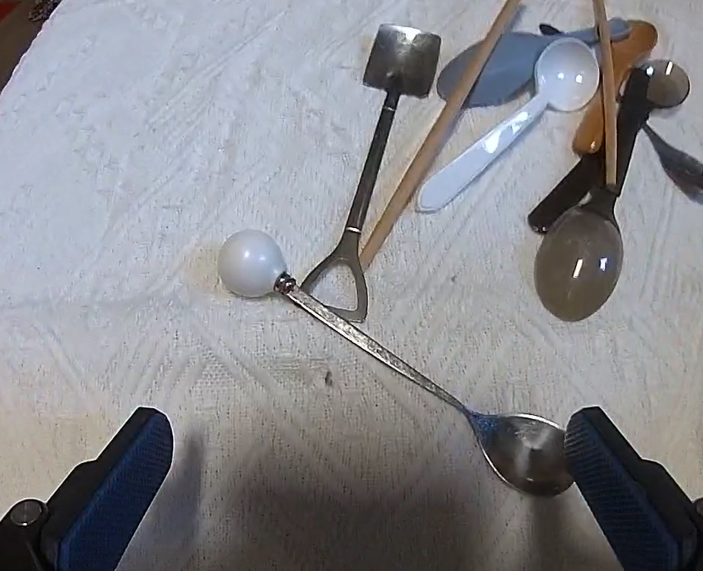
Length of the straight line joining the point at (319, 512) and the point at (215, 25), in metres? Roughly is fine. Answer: 0.24
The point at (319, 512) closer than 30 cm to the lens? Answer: yep
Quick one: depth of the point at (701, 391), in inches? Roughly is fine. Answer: 6
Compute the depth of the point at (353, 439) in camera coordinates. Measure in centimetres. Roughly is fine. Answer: 14
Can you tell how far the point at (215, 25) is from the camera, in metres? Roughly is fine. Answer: 0.22
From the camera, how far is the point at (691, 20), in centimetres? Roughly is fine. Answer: 26
